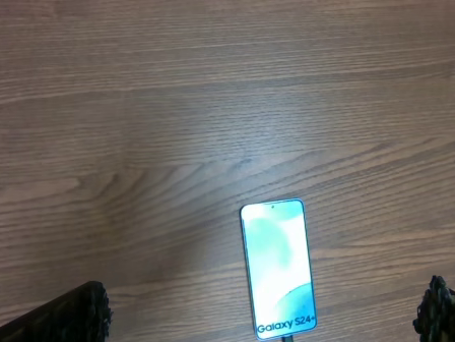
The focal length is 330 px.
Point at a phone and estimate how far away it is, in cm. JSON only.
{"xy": [281, 288], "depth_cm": 39.0}
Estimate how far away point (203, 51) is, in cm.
38.4
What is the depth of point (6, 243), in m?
0.338
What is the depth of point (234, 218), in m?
0.387
